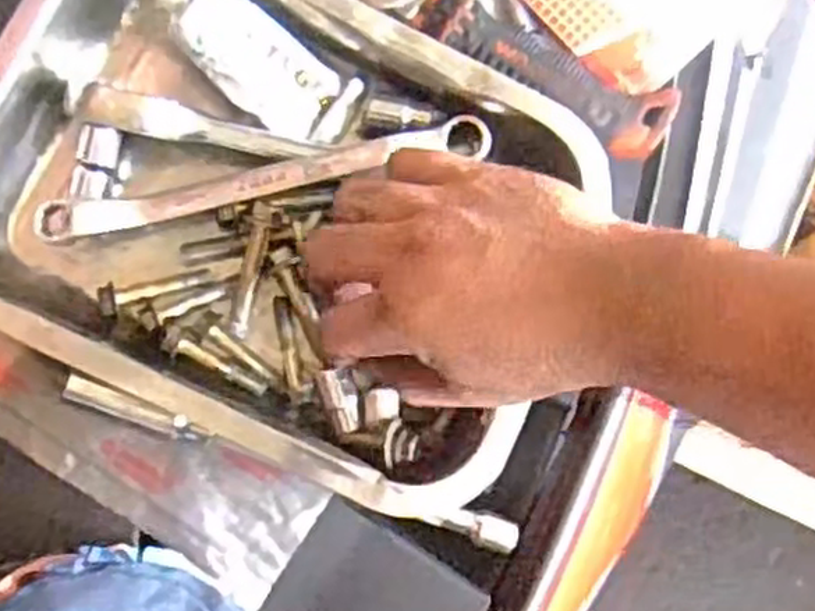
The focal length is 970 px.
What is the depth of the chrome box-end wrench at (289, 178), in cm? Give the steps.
Edge pixels: (34, 227), (489, 134)
Actual size parallel to the image plane ≈ 19.8 cm
Size in the image = √((489 − 34)² + (227 − 134)²) = 464 px
Distance = focal length × actual size ÷ size in the image = 970 × 19.8 ÷ 464 = 41.4 cm
